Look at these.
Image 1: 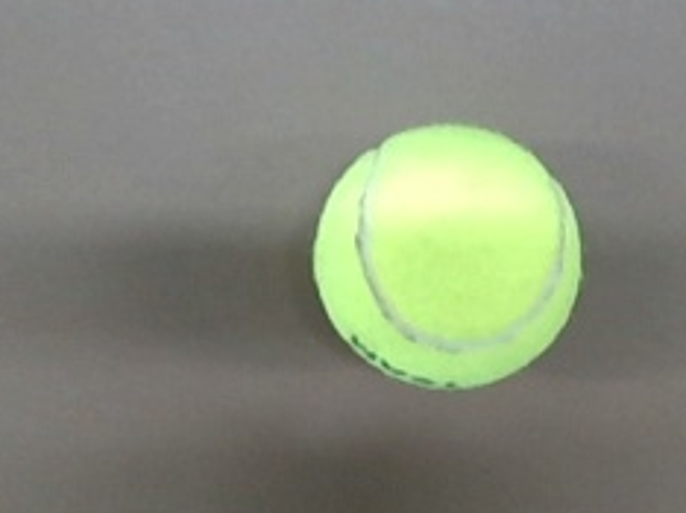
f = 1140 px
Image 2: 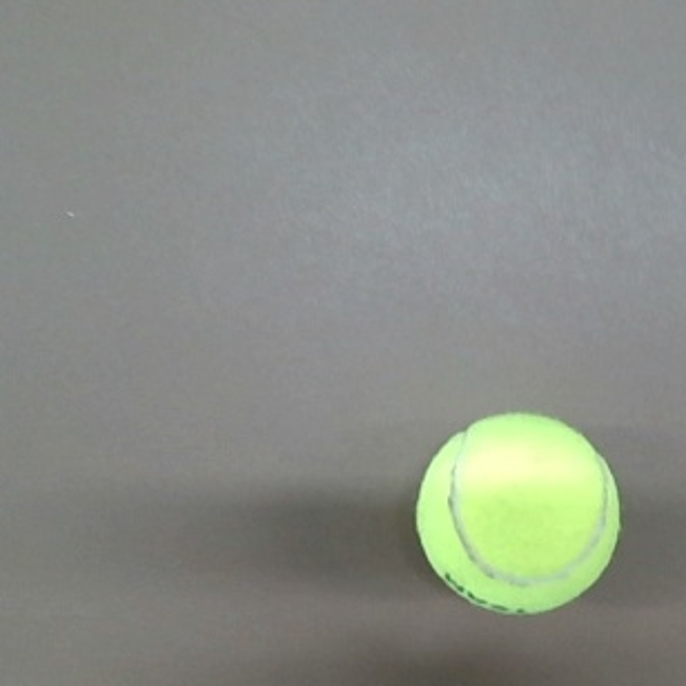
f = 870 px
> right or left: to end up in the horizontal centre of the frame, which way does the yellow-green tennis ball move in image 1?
left
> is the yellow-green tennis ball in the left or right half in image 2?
right
